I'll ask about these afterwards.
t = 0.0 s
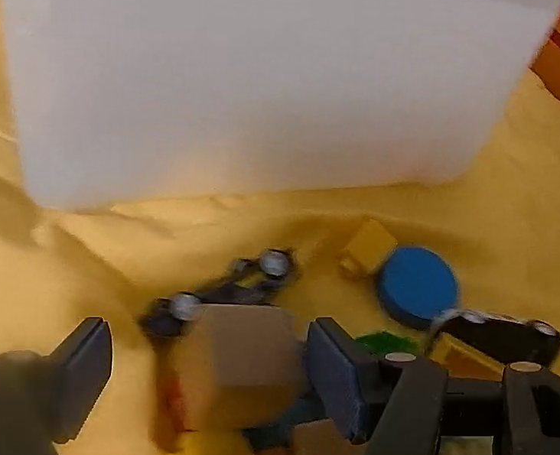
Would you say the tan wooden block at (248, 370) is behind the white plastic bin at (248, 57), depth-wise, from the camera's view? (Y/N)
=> N
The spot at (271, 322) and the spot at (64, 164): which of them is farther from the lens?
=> the spot at (64, 164)
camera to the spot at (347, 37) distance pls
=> approximately 8.3 in
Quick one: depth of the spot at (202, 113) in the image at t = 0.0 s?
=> approximately 8.6 in
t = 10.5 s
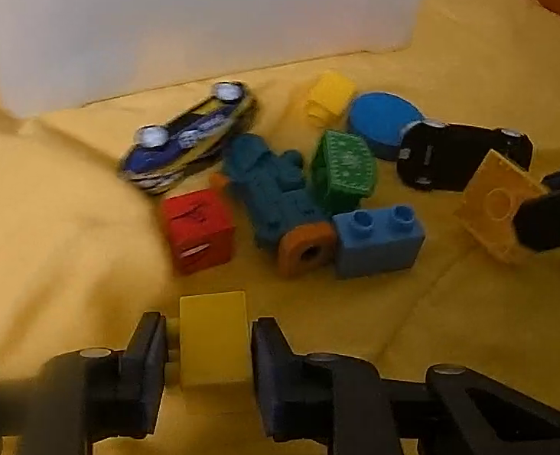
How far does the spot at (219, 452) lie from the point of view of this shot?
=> approximately 6.1 in
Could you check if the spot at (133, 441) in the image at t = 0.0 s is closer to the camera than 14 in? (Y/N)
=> Y
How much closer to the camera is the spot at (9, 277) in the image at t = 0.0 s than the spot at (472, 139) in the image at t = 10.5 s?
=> 1.7 in
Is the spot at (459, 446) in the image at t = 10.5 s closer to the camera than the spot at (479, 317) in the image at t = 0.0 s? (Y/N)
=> Y
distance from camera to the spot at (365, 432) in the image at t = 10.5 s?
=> approximately 3.2 in
